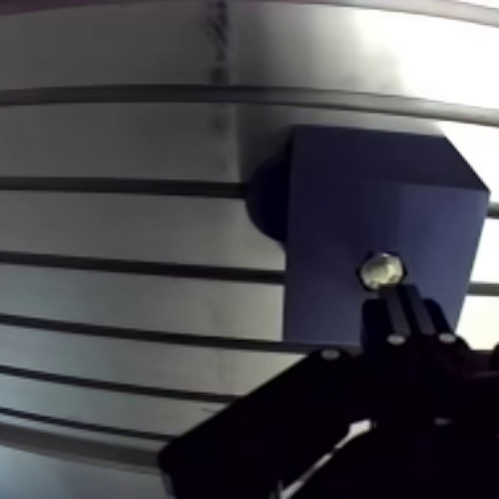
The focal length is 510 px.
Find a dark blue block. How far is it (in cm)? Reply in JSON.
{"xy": [386, 187], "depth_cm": 17.9}
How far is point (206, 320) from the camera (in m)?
0.296
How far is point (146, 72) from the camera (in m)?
0.224
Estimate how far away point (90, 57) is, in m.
0.219
